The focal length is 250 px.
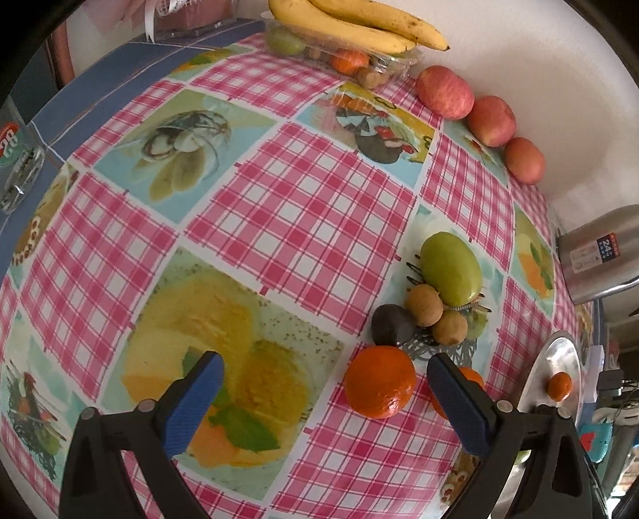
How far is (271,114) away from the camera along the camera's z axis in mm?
179

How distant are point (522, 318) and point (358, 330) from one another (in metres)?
0.189

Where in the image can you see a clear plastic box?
(340,53)

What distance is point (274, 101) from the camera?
7.25 inches

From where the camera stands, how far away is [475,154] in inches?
9.60

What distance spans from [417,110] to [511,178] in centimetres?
17.0

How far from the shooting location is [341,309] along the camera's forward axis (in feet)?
0.464

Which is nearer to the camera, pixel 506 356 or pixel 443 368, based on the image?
pixel 443 368

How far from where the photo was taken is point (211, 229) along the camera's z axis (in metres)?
0.137

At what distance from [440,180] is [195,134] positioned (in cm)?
21.3

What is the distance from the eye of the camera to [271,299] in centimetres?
13.3

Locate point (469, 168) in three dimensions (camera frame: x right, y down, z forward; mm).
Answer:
(164, -104, 222)

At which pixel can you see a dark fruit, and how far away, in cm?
(387,324), 12.9 cm

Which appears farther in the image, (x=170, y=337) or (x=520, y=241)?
(x=520, y=241)

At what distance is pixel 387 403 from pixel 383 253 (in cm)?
9.6

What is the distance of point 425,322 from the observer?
0.136 m

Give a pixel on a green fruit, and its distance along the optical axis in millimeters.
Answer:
[451,269], 134 millimeters

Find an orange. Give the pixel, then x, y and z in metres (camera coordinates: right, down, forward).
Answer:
(380, 381), at (0.028, 0.056, 0.101)

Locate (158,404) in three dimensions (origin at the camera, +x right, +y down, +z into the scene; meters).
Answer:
(-0.053, 0.046, 0.057)

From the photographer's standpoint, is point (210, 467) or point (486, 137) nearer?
point (210, 467)

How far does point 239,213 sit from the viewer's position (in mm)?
145
